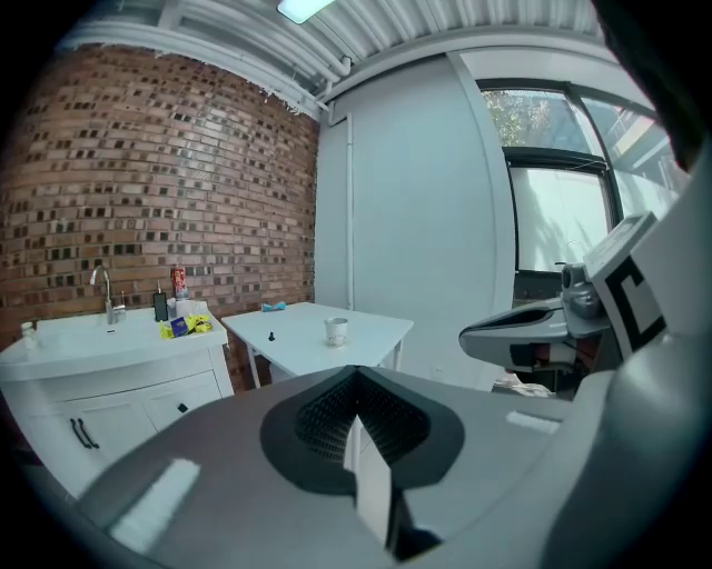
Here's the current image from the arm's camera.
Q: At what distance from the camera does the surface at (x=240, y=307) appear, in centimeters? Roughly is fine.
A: Roughly 94 cm.
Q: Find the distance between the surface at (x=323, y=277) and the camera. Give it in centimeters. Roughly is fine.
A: Its depth is about 138 cm.
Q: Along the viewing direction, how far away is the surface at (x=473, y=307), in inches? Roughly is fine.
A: That's 30 in.
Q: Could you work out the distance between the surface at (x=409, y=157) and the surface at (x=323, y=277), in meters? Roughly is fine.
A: Somewhere around 1.08 m.
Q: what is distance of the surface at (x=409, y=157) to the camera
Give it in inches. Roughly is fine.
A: Looks like 35 in.
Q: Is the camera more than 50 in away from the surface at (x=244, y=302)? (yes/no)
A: No.
